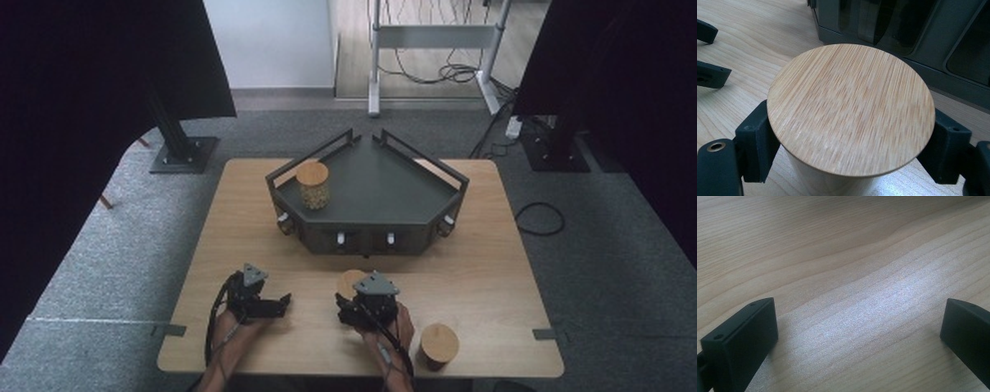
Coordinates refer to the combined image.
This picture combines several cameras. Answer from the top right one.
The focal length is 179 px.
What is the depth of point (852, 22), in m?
0.17
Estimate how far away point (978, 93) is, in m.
0.15
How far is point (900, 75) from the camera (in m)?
0.07
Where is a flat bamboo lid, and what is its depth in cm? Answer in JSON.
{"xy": [851, 107], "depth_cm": 6.1}
